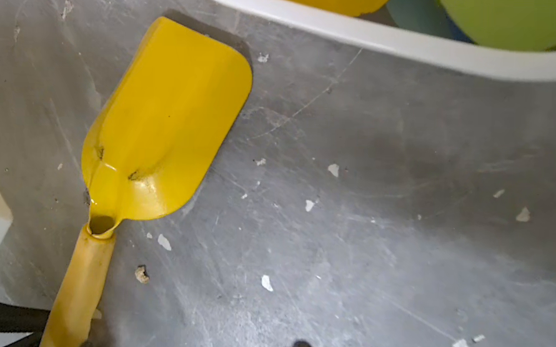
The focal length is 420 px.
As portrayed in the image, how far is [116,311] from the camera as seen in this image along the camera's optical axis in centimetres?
22.1

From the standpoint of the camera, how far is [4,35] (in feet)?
0.773

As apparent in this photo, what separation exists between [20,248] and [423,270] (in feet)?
0.717

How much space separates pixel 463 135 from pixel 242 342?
12.4cm

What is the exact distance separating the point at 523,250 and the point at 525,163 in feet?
0.094

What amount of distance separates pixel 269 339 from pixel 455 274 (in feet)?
0.260

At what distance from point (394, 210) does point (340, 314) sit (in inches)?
1.83

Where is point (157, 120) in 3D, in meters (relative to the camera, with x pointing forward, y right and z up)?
(0.181, -0.054, 0.022)

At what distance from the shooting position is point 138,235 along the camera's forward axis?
21.6 centimetres

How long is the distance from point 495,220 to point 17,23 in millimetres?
266

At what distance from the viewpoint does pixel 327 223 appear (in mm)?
191

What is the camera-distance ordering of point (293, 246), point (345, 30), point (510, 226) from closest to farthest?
point (345, 30) < point (510, 226) < point (293, 246)

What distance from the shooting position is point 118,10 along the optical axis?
0.697 feet

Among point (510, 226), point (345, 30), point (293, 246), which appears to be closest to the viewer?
point (345, 30)

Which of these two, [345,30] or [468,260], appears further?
[468,260]

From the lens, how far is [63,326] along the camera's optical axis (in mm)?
201

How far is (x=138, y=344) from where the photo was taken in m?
0.219

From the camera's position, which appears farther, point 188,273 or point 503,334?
point 188,273

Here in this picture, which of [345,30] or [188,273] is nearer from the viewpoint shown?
[345,30]

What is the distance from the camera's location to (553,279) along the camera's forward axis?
0.173 meters

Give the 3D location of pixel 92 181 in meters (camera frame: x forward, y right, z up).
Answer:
(0.186, -0.087, -0.004)

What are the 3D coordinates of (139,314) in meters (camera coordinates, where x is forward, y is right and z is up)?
(0.217, -0.073, -0.068)

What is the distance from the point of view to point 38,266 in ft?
0.770
